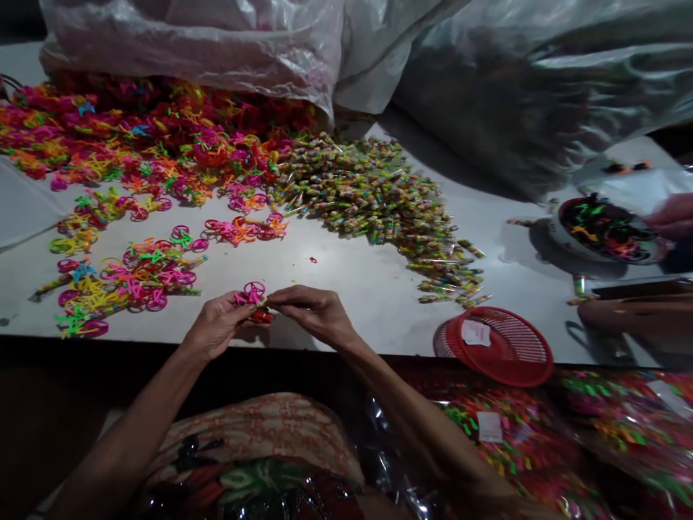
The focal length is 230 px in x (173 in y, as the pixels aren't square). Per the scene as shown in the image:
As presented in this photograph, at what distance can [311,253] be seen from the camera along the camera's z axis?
0.425 meters

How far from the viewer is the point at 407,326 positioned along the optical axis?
436 mm

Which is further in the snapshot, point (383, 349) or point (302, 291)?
point (383, 349)

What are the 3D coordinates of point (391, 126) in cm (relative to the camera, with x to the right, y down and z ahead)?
(11.8, -51.5, 75.6)

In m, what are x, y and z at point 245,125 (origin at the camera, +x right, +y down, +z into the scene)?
(-0.214, -0.394, 0.463)

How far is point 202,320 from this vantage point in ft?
0.765

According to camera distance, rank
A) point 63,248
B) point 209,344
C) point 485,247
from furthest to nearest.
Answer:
point 485,247 → point 63,248 → point 209,344

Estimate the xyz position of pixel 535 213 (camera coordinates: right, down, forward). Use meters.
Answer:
(0.411, -0.143, 0.713)

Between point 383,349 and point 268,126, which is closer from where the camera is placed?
point 383,349

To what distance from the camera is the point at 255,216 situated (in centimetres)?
42.0

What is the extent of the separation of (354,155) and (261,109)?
0.840 ft

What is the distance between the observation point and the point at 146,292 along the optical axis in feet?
0.886

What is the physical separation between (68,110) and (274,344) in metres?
0.765

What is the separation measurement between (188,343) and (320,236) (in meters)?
0.328

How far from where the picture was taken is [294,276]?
392 mm

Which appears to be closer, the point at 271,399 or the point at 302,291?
the point at 302,291

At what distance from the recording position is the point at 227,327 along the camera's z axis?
0.786 feet

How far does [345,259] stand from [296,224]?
0.132m

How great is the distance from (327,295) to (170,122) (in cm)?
54.0

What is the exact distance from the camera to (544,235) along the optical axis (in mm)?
662

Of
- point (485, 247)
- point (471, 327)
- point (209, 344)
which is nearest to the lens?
point (209, 344)

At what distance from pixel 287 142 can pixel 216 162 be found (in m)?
0.165

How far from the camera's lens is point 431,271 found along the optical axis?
0.512m
